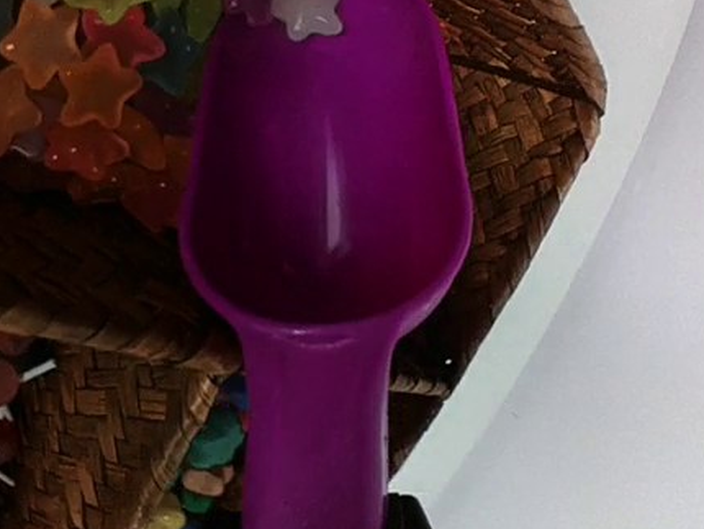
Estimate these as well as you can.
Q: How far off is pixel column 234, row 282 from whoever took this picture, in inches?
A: Measured from the camera, pixel column 234, row 282 is 4.1 in away.
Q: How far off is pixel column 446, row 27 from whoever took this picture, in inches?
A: Measured from the camera, pixel column 446, row 27 is 6.2 in away.
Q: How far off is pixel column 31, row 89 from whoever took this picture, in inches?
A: Measured from the camera, pixel column 31, row 89 is 4.0 in away.
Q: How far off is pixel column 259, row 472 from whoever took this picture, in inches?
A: Measured from the camera, pixel column 259, row 472 is 3.2 in away.
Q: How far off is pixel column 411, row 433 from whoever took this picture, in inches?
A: Measured from the camera, pixel column 411, row 433 is 6.6 in away.
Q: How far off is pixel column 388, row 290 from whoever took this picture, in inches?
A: Measured from the camera, pixel column 388, row 290 is 4.4 in away.
